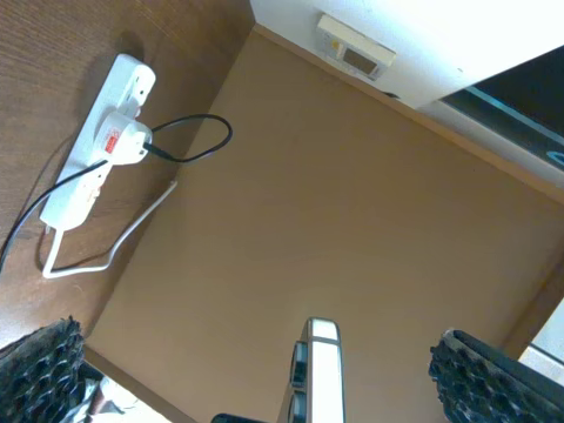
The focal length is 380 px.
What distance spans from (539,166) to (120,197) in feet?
2.583

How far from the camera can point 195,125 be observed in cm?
75.7

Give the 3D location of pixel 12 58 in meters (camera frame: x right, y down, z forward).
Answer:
(-0.196, -0.112, 0.267)

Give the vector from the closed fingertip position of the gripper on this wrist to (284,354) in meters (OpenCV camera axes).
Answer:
(0.011, 0.270, 0.716)

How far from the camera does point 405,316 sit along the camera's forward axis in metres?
0.791

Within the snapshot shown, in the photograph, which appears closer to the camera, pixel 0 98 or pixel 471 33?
pixel 0 98

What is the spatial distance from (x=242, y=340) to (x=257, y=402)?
0.461 feet

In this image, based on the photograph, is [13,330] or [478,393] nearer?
[478,393]

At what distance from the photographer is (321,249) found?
0.791m

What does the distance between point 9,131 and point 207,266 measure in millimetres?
549

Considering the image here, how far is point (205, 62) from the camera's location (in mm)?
624

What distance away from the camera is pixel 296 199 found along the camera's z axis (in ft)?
2.586

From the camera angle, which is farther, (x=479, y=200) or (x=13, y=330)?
(x=479, y=200)

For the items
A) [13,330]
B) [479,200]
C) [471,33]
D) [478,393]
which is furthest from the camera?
[479,200]

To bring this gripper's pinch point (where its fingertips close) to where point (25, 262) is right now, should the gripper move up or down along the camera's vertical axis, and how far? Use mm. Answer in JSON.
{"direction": "down", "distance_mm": 26}

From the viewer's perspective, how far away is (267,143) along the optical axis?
0.787 m

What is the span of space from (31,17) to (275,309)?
0.665 metres

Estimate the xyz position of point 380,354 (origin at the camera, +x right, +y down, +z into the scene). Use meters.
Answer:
(0.203, 0.296, 0.798)

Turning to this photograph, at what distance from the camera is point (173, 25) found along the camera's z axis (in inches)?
18.15

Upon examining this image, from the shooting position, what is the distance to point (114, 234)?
0.659 m

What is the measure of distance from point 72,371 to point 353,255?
72.7cm

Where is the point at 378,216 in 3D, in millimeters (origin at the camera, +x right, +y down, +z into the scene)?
(194, 11, 780)

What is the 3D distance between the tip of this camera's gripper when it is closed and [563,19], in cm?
35.7

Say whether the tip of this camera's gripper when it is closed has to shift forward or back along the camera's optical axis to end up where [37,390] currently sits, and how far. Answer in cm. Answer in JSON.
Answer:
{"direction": "back", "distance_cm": 1.8}

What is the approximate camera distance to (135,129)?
385mm

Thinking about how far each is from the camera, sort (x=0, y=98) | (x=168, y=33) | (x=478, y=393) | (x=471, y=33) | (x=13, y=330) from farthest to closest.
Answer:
(x=13, y=330) > (x=168, y=33) > (x=471, y=33) > (x=0, y=98) > (x=478, y=393)

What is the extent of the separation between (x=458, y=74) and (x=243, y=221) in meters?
0.472
